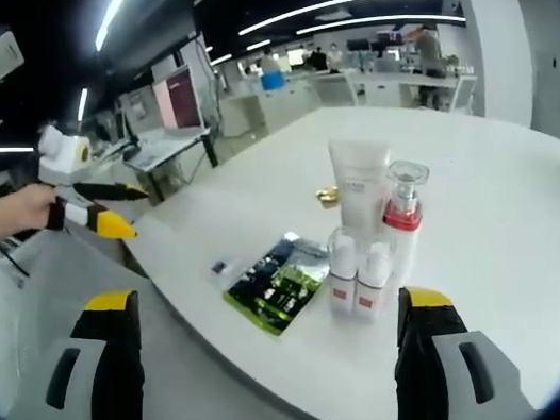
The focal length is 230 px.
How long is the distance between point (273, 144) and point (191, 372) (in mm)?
775

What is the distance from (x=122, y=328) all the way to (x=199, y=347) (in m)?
0.249

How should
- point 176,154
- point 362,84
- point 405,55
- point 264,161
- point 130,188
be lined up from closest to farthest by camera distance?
point 130,188, point 176,154, point 264,161, point 362,84, point 405,55

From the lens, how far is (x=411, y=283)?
25.5cm

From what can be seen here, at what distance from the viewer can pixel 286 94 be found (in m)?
2.580

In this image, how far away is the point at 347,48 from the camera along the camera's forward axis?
11.839 ft

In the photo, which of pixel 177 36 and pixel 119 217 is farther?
pixel 177 36

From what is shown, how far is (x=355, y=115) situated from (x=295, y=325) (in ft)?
3.218

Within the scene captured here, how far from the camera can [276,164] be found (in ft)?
2.205

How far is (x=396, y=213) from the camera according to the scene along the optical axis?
0.617 ft

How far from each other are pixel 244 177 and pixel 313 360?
52.8cm

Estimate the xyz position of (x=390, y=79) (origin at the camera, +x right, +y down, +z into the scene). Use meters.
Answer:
(1.294, -1.468, 2.050)

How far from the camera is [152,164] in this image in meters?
0.587

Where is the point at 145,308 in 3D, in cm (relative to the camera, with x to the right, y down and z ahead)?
(-23.5, 18.2, 32.2)

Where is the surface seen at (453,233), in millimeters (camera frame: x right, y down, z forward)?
(286, 44, 292)

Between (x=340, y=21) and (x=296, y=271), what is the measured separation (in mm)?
4908

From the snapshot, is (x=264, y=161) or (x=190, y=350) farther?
(x=264, y=161)

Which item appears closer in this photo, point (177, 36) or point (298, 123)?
point (177, 36)

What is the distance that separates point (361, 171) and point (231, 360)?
25.8 cm

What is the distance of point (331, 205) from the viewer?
1.443ft

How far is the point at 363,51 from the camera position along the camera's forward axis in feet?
11.373

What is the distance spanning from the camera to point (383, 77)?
2.260 meters

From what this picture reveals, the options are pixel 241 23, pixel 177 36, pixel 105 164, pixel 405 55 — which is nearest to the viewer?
pixel 177 36
